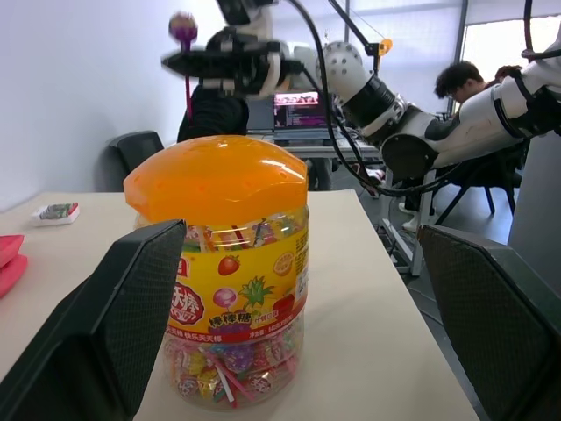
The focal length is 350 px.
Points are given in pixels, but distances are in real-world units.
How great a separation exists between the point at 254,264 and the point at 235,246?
0.018 metres

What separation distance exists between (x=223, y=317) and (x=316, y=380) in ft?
0.449

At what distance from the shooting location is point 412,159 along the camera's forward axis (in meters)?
0.405

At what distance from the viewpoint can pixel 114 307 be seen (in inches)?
2.37

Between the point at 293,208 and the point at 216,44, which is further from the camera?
the point at 216,44

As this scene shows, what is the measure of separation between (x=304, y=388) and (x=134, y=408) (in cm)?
26.6

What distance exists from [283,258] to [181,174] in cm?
8.4

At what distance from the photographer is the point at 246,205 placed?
0.209m

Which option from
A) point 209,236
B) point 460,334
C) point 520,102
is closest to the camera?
point 460,334

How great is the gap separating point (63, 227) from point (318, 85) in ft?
1.834

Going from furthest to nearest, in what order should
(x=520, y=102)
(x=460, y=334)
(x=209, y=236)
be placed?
(x=520, y=102)
(x=209, y=236)
(x=460, y=334)

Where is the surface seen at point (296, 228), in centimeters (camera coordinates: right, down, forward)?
(1.1, 1.1, 23.0)

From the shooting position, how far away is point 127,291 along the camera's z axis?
2.52 inches

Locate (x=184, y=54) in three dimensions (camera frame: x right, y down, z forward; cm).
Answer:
(-9.0, -14.8, 32.2)

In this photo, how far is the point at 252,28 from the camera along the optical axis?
35.7 cm

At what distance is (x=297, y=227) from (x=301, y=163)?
49 millimetres

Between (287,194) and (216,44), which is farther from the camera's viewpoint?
(216,44)

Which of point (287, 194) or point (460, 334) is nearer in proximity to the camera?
point (460, 334)

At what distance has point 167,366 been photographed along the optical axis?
280mm

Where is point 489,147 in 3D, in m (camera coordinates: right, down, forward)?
(0.224, -0.069, 0.367)

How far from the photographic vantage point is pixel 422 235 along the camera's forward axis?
103 millimetres

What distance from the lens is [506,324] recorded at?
0.065m

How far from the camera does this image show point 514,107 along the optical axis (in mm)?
330
